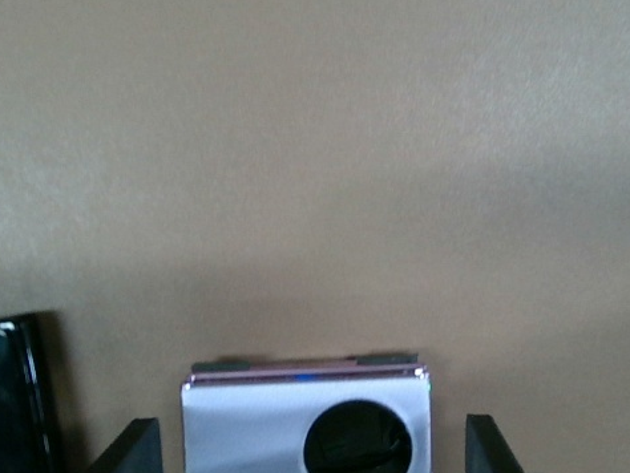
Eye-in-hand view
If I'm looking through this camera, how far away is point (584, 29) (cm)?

15.7 centimeters

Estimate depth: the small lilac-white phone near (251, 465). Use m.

0.153 meters

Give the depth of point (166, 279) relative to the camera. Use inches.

6.4 inches

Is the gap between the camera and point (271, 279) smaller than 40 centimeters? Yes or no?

yes

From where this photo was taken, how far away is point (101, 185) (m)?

0.161 meters

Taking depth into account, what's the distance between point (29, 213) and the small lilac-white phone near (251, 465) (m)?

0.101 meters

